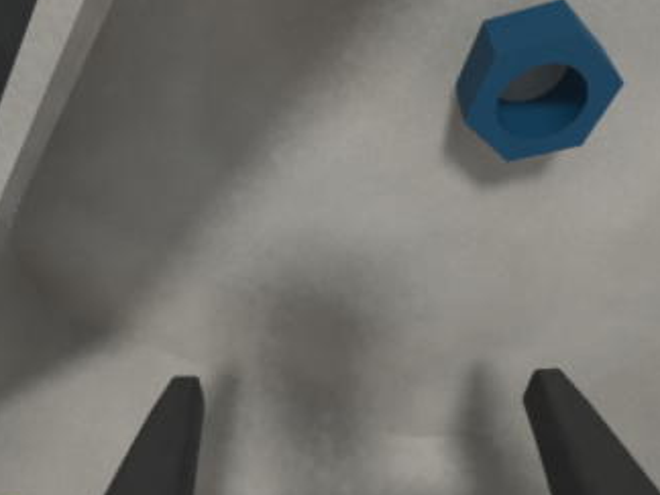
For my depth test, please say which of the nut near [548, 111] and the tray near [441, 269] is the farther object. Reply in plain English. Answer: Of the nut near [548, 111] and the tray near [441, 269], the one sitting further away is the tray.
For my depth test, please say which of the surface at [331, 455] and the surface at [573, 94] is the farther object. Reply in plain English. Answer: Of the surface at [331, 455] and the surface at [573, 94], the one sitting further away is the surface at [331, 455].
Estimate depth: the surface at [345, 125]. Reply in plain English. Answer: The estimated depth of the surface at [345, 125] from the camera is 10.2 cm.
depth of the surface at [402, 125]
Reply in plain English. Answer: Relative to the camera, the surface at [402, 125] sits at a depth of 10.2 cm.
